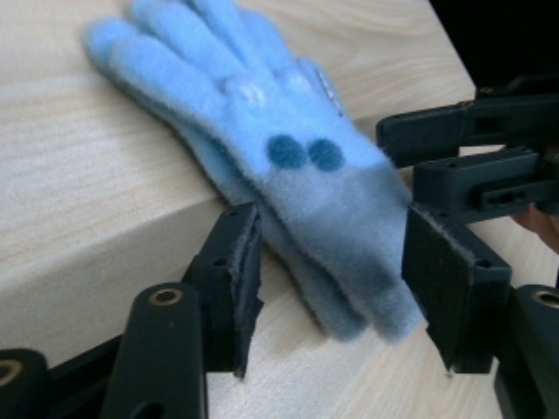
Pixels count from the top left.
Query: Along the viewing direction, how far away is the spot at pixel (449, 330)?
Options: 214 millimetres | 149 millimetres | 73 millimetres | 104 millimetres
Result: 73 millimetres
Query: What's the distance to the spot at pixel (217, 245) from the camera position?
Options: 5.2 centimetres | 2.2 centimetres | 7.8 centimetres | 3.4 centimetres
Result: 7.8 centimetres
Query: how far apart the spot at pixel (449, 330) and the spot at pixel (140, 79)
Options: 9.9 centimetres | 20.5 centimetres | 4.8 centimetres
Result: 9.9 centimetres
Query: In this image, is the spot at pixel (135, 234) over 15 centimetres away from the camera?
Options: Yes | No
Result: No
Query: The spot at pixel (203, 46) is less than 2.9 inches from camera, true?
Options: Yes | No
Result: No
